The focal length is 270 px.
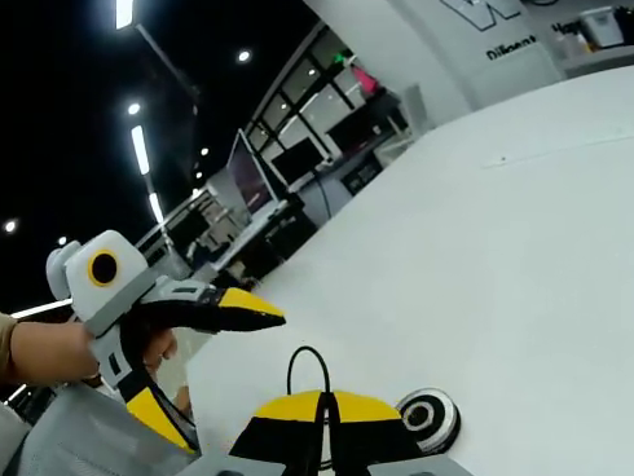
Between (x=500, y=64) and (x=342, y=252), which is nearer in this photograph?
(x=342, y=252)

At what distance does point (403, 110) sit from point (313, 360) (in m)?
2.40

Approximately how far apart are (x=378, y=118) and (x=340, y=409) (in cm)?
250.4

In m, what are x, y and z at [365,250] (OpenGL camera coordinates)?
(0.076, -0.019, -0.422)

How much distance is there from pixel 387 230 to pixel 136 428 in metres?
0.47

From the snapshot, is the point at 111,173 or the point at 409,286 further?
the point at 111,173

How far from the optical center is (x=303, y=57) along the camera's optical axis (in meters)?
3.36

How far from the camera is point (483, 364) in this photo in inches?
5.54

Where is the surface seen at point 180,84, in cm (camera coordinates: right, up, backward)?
(-30.8, 34.9, -49.1)

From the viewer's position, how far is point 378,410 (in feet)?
0.26

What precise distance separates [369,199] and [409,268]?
38.8 cm

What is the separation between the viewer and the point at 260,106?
160.97 inches

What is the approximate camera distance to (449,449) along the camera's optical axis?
106 millimetres

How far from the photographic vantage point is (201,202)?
15.442 feet

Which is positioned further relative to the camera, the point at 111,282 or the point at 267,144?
the point at 267,144

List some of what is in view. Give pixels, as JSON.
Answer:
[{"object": "ring", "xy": [300, 367]}]

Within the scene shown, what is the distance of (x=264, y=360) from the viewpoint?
33.0cm

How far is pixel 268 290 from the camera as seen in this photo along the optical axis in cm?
57.1
